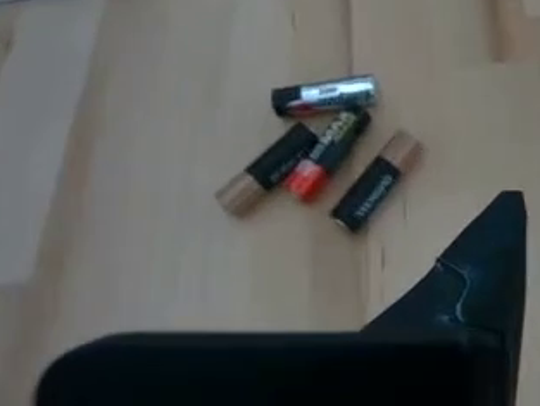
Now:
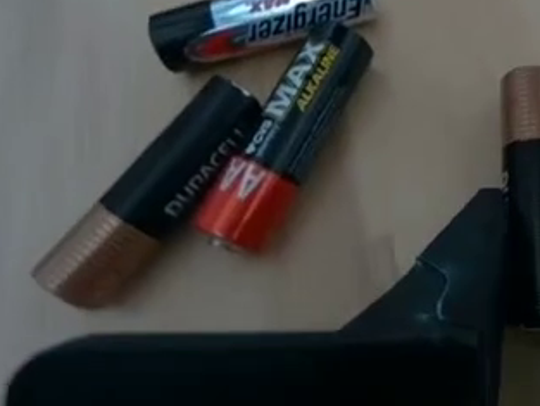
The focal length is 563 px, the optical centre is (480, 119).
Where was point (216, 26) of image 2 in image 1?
[302, 98]
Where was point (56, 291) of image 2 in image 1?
[223, 205]
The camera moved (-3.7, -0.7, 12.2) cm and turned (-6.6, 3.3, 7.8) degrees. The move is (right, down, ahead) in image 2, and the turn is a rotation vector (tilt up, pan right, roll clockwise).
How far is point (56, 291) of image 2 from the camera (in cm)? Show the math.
Match in image 1: (223, 205)
Lens distortion: too large to triangulate
Estimated depth ≈ 8.9 cm
